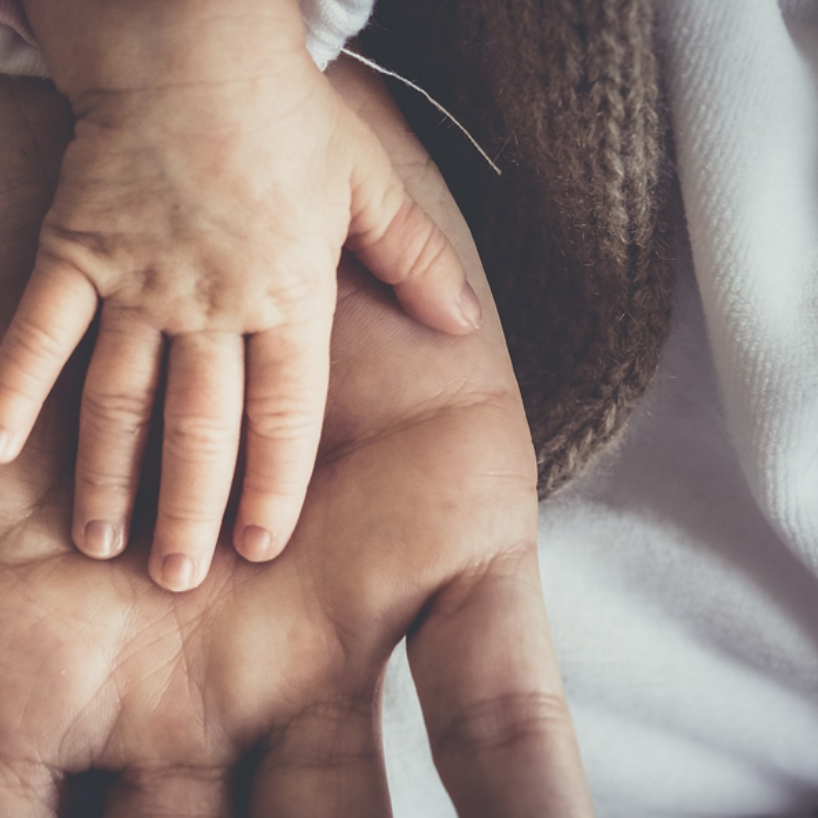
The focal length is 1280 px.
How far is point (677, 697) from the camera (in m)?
0.188
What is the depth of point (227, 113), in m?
0.145
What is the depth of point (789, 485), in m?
0.163
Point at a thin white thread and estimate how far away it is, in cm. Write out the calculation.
Location: (428, 98)
Edge pixels: (343, 48), (502, 171)
Size in pixels = sqrt((502 - 343)^2 + (171 - 48)^2) = 201 px
Physical size: about 2.6 cm
Depth = focal length * physical size / size in pixels = 1280 * 2.6 / 201 = 16.6 cm
